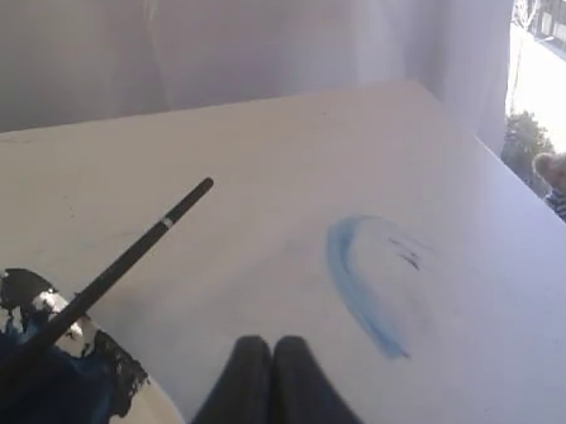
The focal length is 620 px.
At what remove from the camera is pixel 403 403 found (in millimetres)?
332

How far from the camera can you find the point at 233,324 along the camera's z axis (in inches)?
15.58

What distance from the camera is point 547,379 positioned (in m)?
0.339

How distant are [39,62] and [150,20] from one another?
141 mm

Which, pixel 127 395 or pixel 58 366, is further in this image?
pixel 58 366

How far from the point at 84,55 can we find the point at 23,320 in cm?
43.8

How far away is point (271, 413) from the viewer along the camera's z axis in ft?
0.322

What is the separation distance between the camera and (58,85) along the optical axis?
2.484 ft

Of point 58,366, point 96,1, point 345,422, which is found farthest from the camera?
point 96,1

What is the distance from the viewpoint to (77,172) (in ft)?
1.980

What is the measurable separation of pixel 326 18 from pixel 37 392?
1.834 feet

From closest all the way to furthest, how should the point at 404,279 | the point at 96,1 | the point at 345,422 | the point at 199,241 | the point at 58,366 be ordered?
the point at 345,422 < the point at 58,366 < the point at 404,279 < the point at 199,241 < the point at 96,1

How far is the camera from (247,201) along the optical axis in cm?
52.8

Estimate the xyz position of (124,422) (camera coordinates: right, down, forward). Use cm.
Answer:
(-8.2, 10.9, 32.2)

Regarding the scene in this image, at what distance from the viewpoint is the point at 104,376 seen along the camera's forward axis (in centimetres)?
35.1

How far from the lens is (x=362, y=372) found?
352 mm

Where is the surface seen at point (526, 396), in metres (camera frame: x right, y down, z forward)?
(0.126, 0.096, 0.330)

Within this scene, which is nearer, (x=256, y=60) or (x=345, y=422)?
(x=345, y=422)

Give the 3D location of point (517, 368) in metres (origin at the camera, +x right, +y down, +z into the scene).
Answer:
(0.127, 0.086, 0.346)

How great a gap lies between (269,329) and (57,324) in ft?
0.416

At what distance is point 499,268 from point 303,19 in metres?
0.446

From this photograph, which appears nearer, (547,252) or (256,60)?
(547,252)

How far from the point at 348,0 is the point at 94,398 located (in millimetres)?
566
